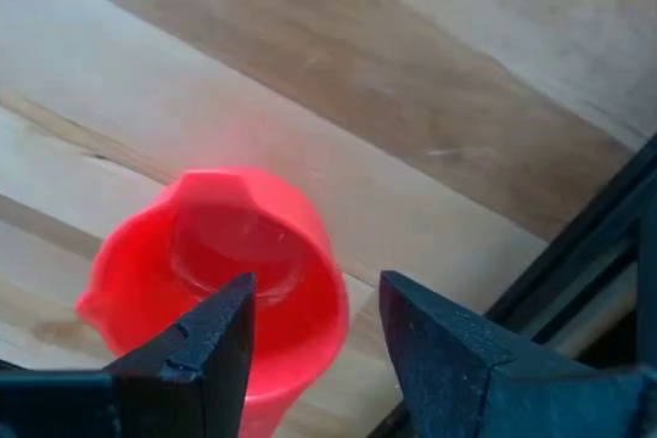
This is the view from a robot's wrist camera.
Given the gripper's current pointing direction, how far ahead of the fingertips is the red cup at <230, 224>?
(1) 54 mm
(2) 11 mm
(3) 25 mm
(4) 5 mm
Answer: (1)
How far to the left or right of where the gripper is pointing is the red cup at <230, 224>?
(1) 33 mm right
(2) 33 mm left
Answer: (2)
